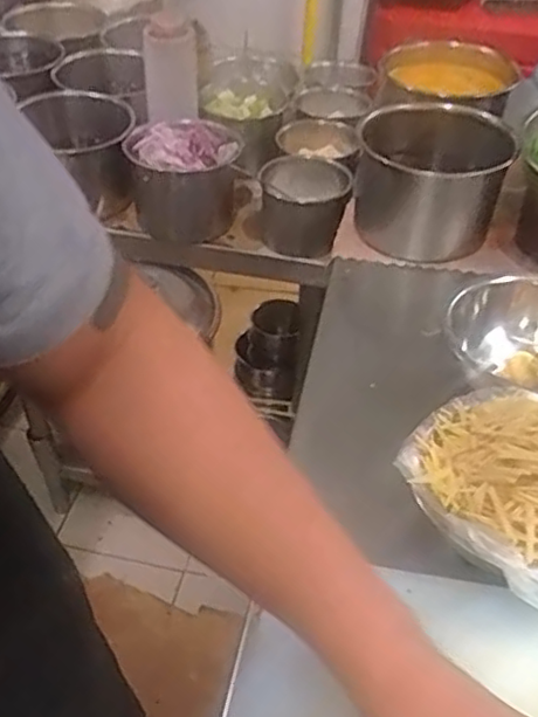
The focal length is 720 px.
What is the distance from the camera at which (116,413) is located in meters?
0.350

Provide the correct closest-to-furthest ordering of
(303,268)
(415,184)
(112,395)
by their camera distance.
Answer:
(112,395) < (415,184) < (303,268)

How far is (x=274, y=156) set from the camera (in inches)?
42.61

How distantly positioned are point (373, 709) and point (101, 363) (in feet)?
0.697

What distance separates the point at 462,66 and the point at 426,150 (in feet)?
0.700

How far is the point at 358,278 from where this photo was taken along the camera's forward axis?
0.911 meters

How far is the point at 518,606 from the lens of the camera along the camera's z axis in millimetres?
491

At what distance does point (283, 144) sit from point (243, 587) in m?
0.840

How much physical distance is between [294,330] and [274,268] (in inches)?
3.48

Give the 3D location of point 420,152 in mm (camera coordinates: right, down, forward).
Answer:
(177, -235, 925)

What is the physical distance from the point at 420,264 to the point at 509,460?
0.402m

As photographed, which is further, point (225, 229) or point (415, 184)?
point (225, 229)

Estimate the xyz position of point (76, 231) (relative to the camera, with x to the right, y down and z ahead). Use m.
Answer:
(-0.085, -0.054, 0.328)

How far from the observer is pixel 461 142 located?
2.943ft

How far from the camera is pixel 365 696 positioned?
0.333 m

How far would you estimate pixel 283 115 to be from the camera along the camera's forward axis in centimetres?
116.4

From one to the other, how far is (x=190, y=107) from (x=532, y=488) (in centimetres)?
77.9

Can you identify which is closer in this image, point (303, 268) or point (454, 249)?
point (454, 249)

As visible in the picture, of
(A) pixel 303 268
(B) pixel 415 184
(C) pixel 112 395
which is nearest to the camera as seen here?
(C) pixel 112 395

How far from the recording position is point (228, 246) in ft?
3.405

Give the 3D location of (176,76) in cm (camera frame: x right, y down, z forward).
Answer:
(-13.1, -37.4, 106.0)

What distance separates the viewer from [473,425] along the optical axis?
0.560 m
